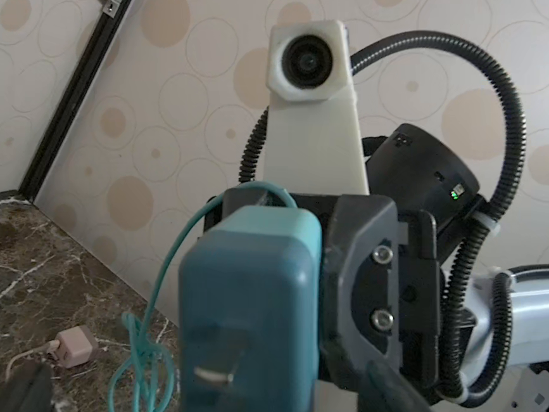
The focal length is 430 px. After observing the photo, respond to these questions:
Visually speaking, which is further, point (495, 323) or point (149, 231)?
point (149, 231)

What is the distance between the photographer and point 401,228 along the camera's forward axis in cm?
19.6

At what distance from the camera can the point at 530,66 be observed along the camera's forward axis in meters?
0.707

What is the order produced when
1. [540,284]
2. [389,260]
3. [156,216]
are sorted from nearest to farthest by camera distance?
[389,260]
[540,284]
[156,216]

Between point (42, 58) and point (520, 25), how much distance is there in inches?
30.97

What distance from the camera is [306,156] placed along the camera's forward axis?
0.205 metres

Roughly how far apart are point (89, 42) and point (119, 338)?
1.695 ft

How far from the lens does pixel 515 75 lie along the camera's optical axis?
28.06 inches

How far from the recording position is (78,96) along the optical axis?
790 millimetres

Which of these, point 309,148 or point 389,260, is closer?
point 389,260

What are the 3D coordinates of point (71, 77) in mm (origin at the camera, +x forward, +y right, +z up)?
(780, -410, 240)

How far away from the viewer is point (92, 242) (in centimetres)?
86.2

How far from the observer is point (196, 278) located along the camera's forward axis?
0.094 metres

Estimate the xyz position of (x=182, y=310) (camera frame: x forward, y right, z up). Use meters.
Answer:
(0.097, -0.021, -0.021)

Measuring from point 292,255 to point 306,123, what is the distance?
0.374 feet

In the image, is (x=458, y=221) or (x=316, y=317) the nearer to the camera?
(x=316, y=317)

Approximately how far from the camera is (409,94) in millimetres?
738

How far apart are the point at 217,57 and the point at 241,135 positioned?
0.470 feet

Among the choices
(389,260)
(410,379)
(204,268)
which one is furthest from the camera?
(410,379)

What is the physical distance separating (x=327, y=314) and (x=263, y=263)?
0.029 m

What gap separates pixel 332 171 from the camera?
0.675 feet

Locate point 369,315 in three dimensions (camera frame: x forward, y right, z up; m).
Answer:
(0.169, 0.032, -0.036)

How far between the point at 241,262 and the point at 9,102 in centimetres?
75.6
